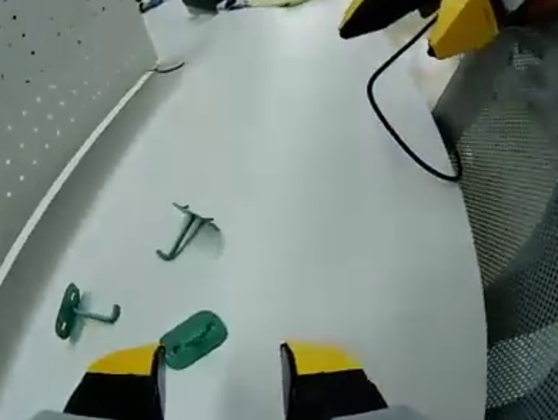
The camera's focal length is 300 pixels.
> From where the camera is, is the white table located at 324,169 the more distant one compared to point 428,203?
Yes.
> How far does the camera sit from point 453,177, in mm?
229 mm.
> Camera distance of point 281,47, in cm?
45.0 cm.
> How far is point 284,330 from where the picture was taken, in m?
0.174 m.
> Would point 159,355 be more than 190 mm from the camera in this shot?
No.
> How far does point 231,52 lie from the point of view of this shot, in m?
0.464 m.
